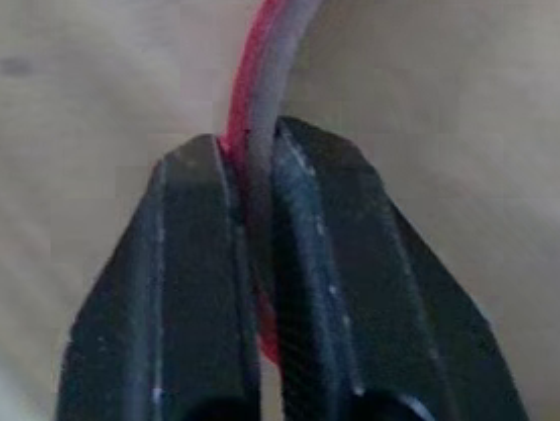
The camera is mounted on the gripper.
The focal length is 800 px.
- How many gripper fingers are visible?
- Two
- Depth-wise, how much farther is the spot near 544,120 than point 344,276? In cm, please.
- How much farther the spot near 544,120 is than point 344,276 from the camera: 3.9 cm.
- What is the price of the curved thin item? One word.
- Unknown
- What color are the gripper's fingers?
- Black
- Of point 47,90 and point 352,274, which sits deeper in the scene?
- Of the two, point 47,90 and point 352,274, the farther is point 47,90.
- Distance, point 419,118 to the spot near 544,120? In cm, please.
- Between point 419,118 and the spot near 544,120, the distance is 1.7 cm.
